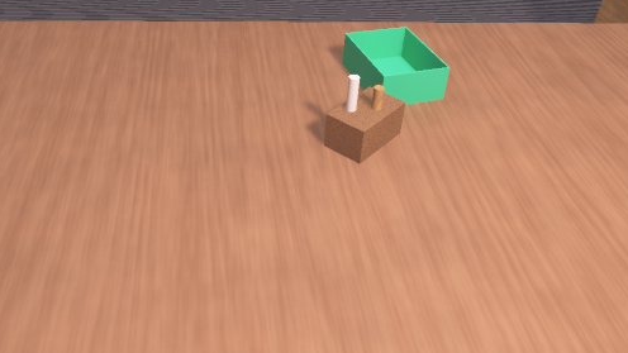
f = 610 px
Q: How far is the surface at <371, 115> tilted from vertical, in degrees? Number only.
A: 88
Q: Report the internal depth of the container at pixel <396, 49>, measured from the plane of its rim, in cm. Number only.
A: 3.7
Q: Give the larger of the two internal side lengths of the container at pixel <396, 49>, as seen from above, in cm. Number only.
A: 9.8
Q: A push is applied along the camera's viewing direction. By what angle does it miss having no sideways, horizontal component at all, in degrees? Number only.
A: 52
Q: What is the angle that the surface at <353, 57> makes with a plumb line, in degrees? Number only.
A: 0
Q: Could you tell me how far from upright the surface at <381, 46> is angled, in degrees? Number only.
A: 0
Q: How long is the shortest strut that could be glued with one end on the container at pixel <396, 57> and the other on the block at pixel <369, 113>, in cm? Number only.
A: 2.3
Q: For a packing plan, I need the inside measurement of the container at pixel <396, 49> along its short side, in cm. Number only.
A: 7.5
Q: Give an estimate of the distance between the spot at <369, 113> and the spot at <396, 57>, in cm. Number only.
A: 19.4
